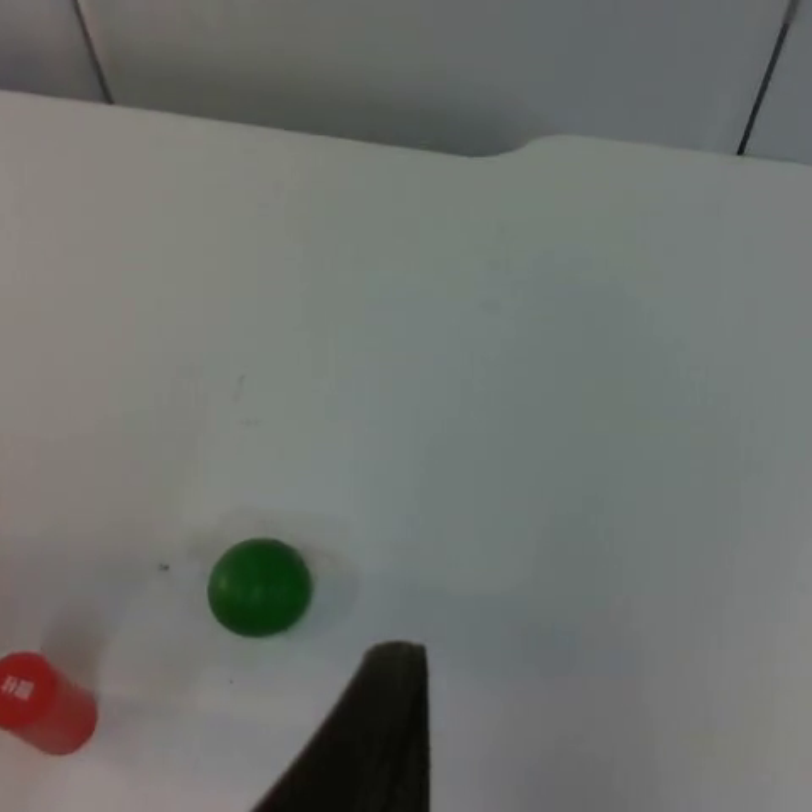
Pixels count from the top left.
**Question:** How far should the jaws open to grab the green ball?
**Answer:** From the image, the width of the green ball is estimated at 44 mm.

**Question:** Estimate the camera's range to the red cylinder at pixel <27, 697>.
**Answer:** The red cylinder at pixel <27, 697> sits 394 mm from the camera.

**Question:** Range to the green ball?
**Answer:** The camera sees the green ball at a depth of 444 mm.

